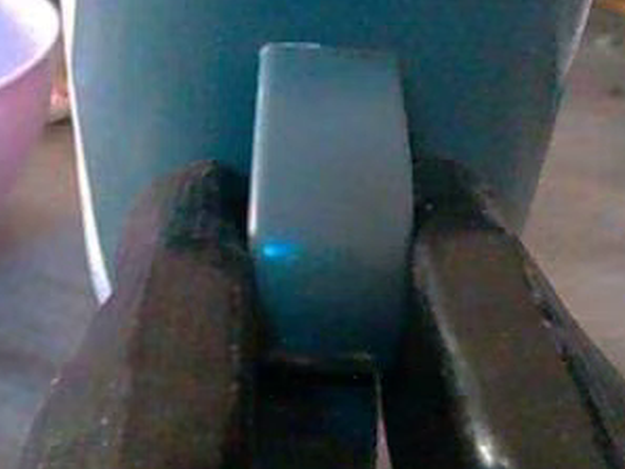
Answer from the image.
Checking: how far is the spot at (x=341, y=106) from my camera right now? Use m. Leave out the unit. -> 0.082
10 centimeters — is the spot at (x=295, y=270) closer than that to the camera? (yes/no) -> yes
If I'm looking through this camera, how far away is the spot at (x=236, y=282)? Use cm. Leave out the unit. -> 6.9
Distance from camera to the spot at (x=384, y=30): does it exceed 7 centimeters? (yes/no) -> yes
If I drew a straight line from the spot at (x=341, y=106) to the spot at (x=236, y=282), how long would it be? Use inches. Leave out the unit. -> 0.9
